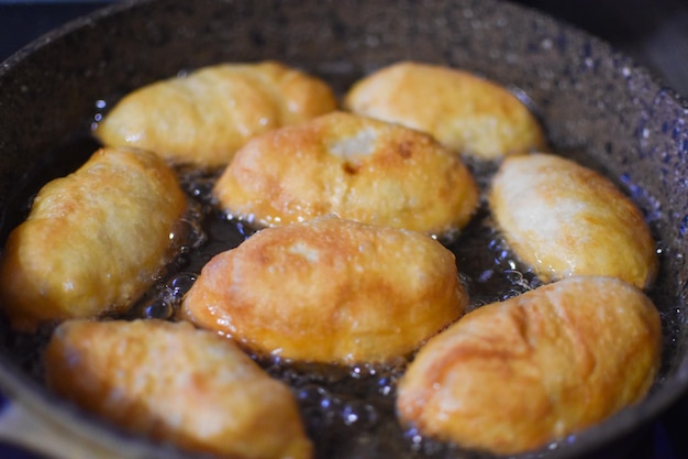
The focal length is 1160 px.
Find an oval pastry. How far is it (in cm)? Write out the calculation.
Location: (330, 292)
Opposite edges: (185, 298), (462, 287)
Span in pixels = √((462 − 185)² + (298 − 287)²) = 277 px
Physical span ≈ 10.2 cm
Distance = focal length × physical span / span in pixels = 1160 × 10.2 / 277 = 42.7 cm
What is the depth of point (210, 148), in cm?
52.2
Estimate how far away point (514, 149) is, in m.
0.545
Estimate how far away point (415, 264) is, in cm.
43.2
